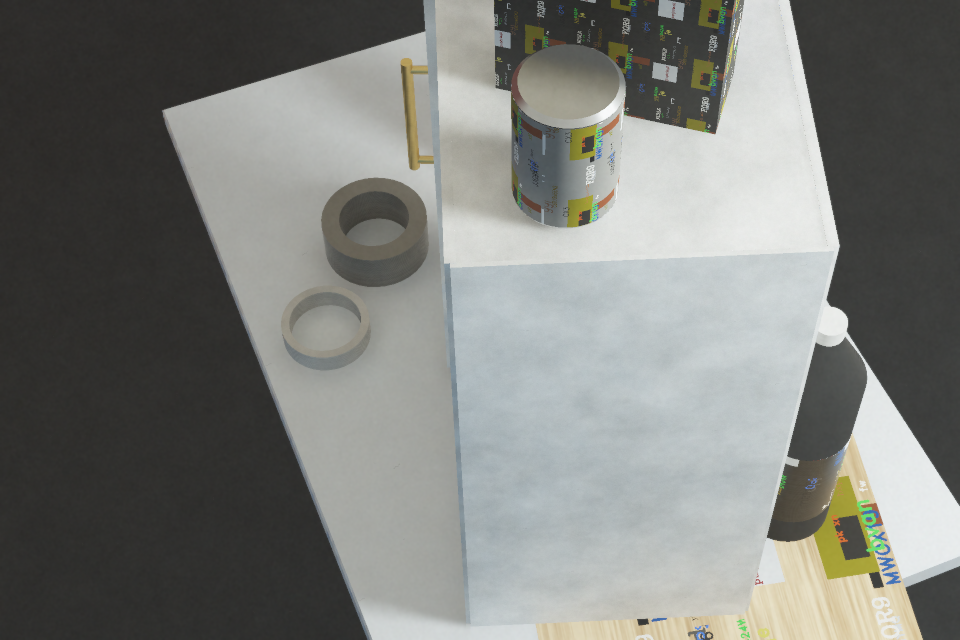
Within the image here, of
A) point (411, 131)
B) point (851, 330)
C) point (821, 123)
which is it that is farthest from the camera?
point (821, 123)

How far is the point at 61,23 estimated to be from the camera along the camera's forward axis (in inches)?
118.59

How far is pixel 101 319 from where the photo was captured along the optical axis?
2.63m

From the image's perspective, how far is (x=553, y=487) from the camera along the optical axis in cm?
139.2

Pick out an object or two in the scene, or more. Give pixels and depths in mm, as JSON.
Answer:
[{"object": "can", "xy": [566, 135], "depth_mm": 1076}]

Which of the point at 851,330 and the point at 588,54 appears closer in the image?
the point at 588,54

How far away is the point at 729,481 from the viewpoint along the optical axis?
1.40 metres

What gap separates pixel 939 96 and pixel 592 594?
1606 millimetres

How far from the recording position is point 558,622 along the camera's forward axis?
63.11 inches

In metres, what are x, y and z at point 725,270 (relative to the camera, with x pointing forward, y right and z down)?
(1.156, 0.168, -0.034)

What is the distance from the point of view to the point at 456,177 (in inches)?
46.75

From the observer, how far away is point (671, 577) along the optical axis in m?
1.53

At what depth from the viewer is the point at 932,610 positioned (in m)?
2.32

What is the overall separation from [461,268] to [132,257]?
165.5 cm

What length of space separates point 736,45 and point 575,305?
0.719 feet

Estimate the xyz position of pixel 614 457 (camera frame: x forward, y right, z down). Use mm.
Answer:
(1356, 108, 110)

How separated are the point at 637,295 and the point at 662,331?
50mm

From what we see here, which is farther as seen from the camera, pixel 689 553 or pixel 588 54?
pixel 689 553
